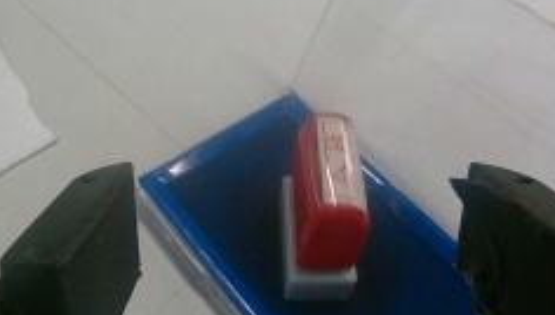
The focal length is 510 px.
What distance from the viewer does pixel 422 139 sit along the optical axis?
0.247m

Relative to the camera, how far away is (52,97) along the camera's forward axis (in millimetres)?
251

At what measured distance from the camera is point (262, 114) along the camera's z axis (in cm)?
23.3

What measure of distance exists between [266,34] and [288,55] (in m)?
0.021

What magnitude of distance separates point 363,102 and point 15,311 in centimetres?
21.4

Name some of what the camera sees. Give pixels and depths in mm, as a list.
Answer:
- red stamp [328, 205]: 149 mm

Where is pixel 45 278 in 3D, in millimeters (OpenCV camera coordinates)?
(-31, 16, 67)

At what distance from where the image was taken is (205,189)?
20.8 centimetres

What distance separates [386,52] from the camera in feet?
0.759

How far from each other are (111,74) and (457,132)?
17.2cm

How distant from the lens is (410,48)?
22.0 cm

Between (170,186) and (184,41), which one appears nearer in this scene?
(170,186)

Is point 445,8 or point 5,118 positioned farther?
point 5,118

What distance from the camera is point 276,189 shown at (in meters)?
0.212

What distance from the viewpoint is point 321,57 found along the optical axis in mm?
270

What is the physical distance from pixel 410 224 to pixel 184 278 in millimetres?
92

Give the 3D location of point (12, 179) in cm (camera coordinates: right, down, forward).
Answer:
(-11.7, 1.0, 22.1)

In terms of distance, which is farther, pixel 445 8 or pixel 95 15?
pixel 95 15
